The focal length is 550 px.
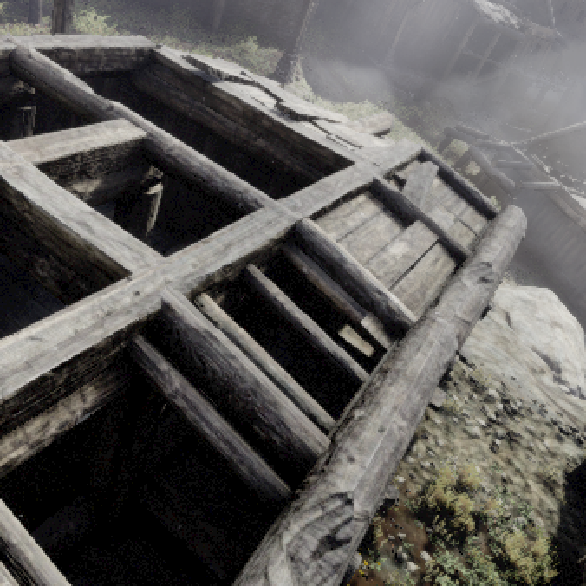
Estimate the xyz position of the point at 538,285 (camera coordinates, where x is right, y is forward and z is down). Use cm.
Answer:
(1141, 2560, -48)

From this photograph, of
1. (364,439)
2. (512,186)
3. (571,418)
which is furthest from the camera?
(512,186)

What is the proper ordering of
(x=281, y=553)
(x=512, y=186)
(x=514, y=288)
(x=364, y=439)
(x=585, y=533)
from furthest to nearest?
1. (x=512, y=186)
2. (x=514, y=288)
3. (x=585, y=533)
4. (x=364, y=439)
5. (x=281, y=553)

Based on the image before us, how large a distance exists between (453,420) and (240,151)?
19.9 ft

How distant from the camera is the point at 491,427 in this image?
34.2ft

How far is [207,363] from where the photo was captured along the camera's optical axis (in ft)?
14.7

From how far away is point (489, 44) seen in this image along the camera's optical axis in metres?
37.0

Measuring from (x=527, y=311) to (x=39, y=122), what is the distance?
17.7 m

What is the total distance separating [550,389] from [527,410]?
145 centimetres

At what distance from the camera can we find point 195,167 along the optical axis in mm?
6458

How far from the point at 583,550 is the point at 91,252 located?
8673 mm

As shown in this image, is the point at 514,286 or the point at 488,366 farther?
the point at 514,286

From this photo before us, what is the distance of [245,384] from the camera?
4.43 meters

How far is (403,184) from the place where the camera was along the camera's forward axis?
8588 mm

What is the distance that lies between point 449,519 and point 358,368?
435 cm

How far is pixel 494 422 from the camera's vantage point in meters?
10.5

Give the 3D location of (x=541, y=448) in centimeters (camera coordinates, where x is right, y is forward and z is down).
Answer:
(460, 1046, 280)

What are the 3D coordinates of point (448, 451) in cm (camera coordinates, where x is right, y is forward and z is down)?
(262, 958, 261)

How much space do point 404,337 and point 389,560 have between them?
365cm

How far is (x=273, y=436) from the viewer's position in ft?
14.3

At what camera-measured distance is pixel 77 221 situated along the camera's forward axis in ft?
16.1

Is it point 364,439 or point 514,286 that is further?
point 514,286
